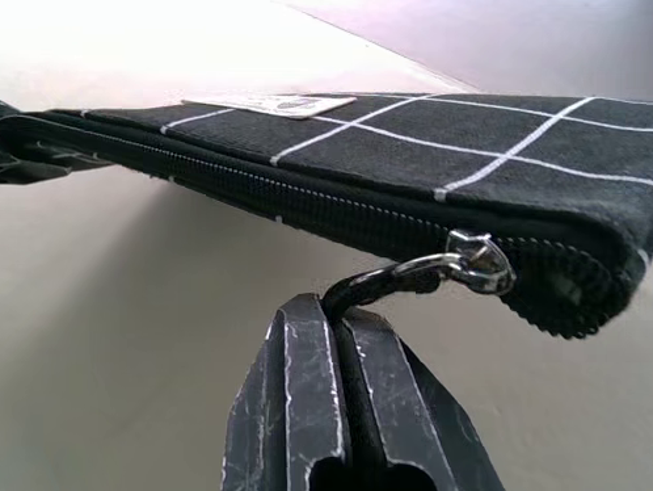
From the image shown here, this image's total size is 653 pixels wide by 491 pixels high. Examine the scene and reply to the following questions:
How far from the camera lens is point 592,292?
74 mm

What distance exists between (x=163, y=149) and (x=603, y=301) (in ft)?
0.289

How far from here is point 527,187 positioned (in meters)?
0.087

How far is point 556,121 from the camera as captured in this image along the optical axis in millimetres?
131

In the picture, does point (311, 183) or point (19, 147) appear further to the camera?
point (19, 147)

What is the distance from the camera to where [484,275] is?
7.6 cm

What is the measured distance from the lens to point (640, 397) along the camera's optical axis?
15.6 cm

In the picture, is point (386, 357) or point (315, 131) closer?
point (386, 357)

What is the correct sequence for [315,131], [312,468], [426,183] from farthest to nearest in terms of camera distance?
[315,131], [426,183], [312,468]

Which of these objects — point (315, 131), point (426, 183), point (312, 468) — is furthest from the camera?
point (315, 131)

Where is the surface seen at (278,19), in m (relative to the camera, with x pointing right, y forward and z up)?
(-0.030, 0.323, 0.141)

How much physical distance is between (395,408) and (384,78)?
23.2 cm

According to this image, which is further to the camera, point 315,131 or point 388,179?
point 315,131

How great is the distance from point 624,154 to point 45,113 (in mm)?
149

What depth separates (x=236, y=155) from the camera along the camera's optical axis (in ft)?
0.337

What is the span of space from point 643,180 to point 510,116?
0.154 feet

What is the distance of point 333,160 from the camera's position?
0.099 metres

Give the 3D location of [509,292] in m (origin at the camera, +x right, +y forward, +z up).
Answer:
(0.027, 0.078, -0.007)

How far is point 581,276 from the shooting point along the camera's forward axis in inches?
2.91

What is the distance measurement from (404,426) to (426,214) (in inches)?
1.28

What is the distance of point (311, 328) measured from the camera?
0.253ft

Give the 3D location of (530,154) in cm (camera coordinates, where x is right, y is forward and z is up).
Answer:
(4.1, 11.0, 1.9)
